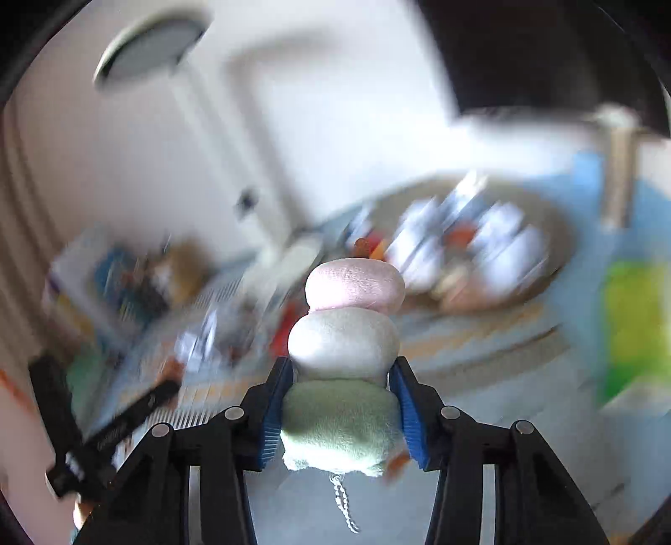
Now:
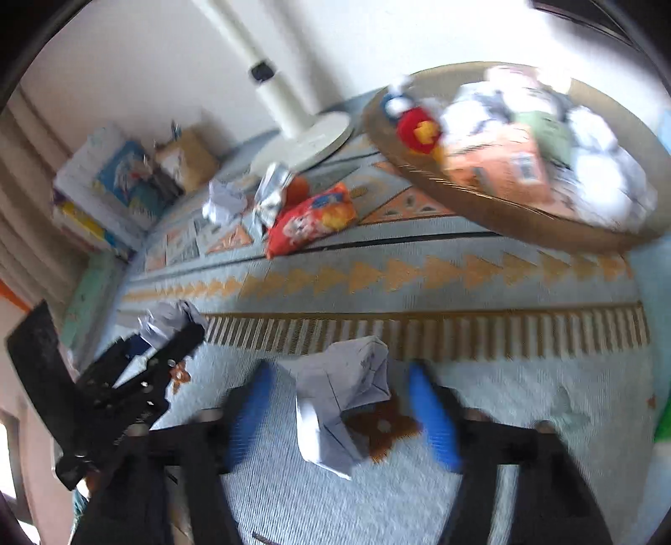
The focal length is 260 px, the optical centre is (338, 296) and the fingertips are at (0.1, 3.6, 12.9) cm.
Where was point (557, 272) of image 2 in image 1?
[490, 330]
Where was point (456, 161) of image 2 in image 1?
[407, 272]
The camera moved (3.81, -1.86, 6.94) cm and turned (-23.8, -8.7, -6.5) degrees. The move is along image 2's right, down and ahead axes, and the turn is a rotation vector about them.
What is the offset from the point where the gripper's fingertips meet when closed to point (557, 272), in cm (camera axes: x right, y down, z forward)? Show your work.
Match in image 1: (490, 330)
Lens distortion: too large to triangulate
Depth by eye ≈ 11.6 cm
Right of the camera ≈ 13.4 cm
Down from the camera ≈ -1.5 cm
Offset = (right, down, depth) - fingertips = (13.4, -1.5, 11.6) - (0.1, 3.6, 12.9) = (13.3, -5.1, -1.3) cm
Between the fingers? no
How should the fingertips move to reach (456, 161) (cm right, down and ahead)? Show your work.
Match in image 1: (407, 272)
Lens distortion: too large to triangulate
Depth by eye ≈ 11.6 cm
Right of the camera ≈ 6.4 cm
Down from the camera ≈ -7.3 cm
Offset = (right, down, depth) - fingertips = (6.4, -7.3, 11.6) - (0.1, 3.6, 12.9) = (6.3, -10.9, -1.3) cm
Between the fingers? no
